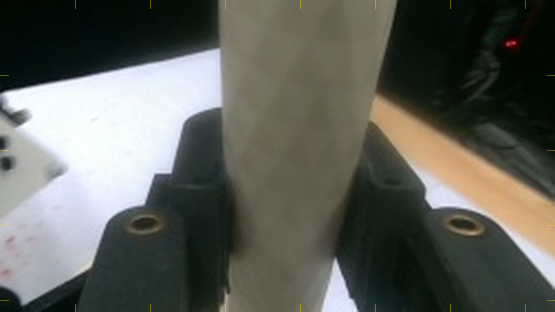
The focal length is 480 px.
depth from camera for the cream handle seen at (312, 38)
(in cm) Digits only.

6.0

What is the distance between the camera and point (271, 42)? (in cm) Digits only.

6.1

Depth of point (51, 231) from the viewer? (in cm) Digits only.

28.4

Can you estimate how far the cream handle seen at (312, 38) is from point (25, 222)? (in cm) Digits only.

28.1

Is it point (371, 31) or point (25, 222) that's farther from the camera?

point (25, 222)

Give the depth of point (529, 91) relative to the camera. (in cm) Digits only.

181.1

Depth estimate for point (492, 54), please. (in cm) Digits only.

176.5

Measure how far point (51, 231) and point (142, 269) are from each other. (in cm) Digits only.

25.4

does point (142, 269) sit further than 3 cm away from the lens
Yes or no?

yes

